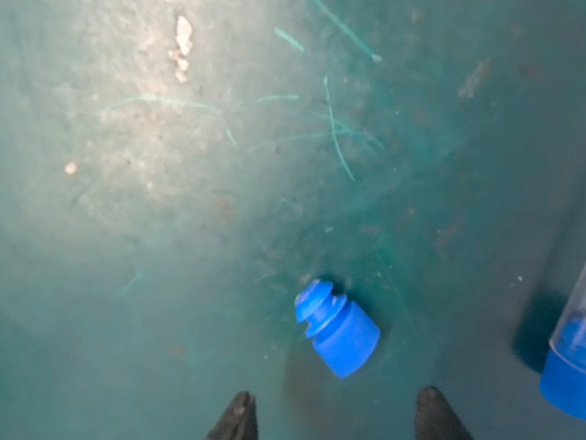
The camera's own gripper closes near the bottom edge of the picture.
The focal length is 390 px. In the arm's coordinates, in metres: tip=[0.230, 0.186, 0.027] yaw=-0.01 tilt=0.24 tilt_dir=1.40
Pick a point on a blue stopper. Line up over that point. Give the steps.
Blue stopper: at (344, 335)
Where the gripper would land: (326, 369)
Offset right in the image ≈ 0.005 m
Offset up in the image ≈ 0.013 m
Image right, in the arm's axes = (cos(yaw), sin(yaw)) = (cos(-0.01), sin(-0.01)) = (1.000, -0.010)
Image up, in the arm's axes = (-sin(yaw), cos(yaw)) = (0.010, 1.000)
Move = offset right × image right + offset up × image up = 0.005 × (1.000, -0.010) + 0.013 × (0.010, 1.000) = (0.005, 0.013) m
New position = tip + move = (0.230, 0.186) + (0.005, 0.013) = (0.235, 0.199) m
Distance to move = √(0.005² + 0.013²) = 0.014 m
Lined up before the move (within 0.02 m)? 0.014 < 0.02, so yes
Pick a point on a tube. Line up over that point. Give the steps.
Tube: at (571, 371)
Where the gripper would land: (326, 369)
Offset right in the image ≈ 0.064 m
Offset up in the image ≈ 0.007 m
Image right, in the arm's axes = (cos(yaw), sin(yaw)) = (cos(-0.01), sin(-0.01)) = (1.000, -0.010)
Image up, in the arm's axes = (-sin(yaw), cos(yaw)) = (0.010, 1.000)
Move = offset right × image right + offset up × image up = 0.064 × (1.000, -0.010) + 0.007 × (0.010, 1.000) = (0.064, 0.006) m
New position = tip + move = (0.230, 0.186) + (0.064, 0.006) = (0.294, 0.192) m
Distance to move = √(0.064² + 0.006²) = 0.064 m
Lined up before the move (within 0.02 m)? 0.064 ≥ 0.02, so no
